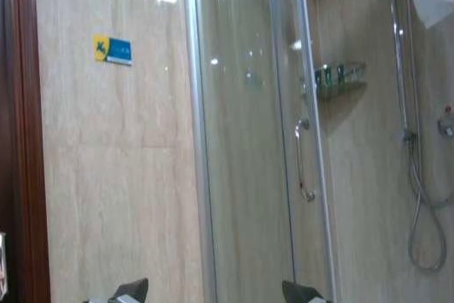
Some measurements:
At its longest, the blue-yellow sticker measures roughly 11.8 centimeters.
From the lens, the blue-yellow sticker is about 92.0 centimeters away.
